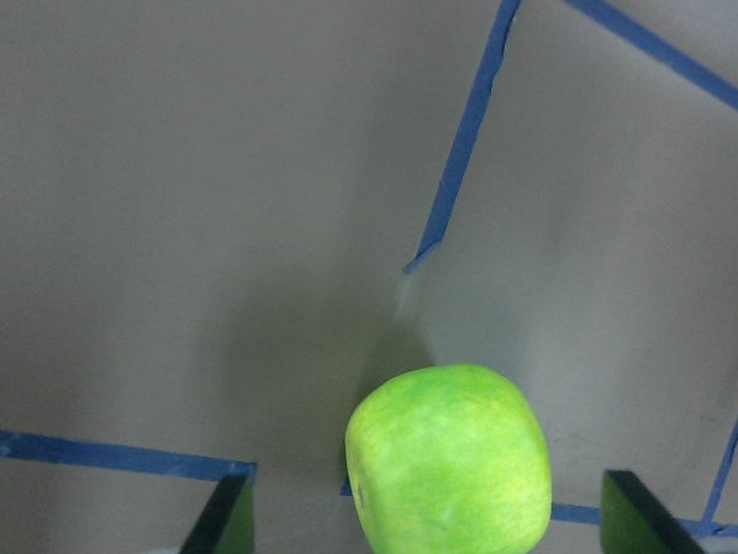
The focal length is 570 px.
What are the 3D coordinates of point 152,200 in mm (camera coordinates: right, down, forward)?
(-79, -28, 210)

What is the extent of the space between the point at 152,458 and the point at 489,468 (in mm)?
131

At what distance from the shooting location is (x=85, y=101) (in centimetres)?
19.6

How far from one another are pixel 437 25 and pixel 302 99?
0.212ft

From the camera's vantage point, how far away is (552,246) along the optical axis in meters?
0.274

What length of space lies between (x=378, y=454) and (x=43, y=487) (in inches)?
4.97

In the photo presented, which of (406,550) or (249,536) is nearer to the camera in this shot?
(249,536)

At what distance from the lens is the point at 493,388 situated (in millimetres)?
216

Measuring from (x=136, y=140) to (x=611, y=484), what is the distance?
0.605 ft

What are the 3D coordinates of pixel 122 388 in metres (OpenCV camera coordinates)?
(-0.093, 0.042, 0.218)

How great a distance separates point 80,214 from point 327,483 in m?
0.151

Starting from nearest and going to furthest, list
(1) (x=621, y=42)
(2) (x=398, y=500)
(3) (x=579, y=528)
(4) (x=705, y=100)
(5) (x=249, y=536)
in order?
(5) (x=249, y=536) < (2) (x=398, y=500) < (1) (x=621, y=42) < (4) (x=705, y=100) < (3) (x=579, y=528)

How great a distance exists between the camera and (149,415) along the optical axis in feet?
0.734

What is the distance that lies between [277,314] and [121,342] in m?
0.059

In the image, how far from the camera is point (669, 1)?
0.888 feet

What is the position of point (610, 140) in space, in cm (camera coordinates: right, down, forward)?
(11.6, -6.6, 27.4)

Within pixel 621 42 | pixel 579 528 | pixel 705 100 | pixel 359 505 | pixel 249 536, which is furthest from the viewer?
pixel 579 528

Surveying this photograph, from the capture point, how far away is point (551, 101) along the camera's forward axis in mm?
259

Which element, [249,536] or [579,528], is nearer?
[249,536]

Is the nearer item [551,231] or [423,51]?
[423,51]

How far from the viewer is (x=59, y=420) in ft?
0.698

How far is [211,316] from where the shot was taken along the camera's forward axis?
225 millimetres

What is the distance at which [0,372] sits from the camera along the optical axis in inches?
7.99
